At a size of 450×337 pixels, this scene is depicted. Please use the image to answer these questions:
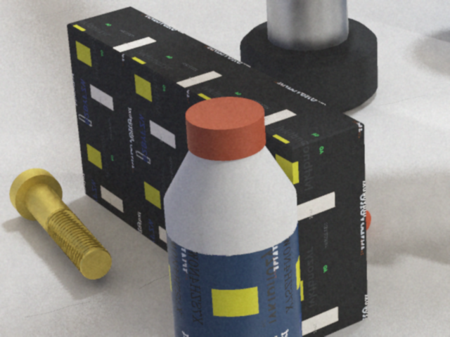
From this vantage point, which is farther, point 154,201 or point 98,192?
point 98,192

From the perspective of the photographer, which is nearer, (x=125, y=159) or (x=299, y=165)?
(x=299, y=165)

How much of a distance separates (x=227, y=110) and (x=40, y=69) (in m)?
0.377

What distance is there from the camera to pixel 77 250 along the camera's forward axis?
2.312ft

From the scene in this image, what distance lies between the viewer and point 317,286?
2.122 feet

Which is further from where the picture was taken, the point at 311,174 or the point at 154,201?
the point at 154,201

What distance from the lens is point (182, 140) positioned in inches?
27.04

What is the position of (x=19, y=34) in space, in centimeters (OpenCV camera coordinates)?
(-13.3, -8.7, 100.4)

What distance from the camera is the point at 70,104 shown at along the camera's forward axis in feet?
2.944

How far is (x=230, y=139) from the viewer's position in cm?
57.8

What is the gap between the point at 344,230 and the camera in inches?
25.37

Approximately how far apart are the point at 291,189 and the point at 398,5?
43.5 cm

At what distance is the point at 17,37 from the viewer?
0.999 m

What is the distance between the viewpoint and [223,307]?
1.961ft

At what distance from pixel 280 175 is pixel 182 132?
98 millimetres

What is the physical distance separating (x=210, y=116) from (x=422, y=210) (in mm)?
203

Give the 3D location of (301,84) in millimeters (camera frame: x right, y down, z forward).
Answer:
(42, -46, 850)
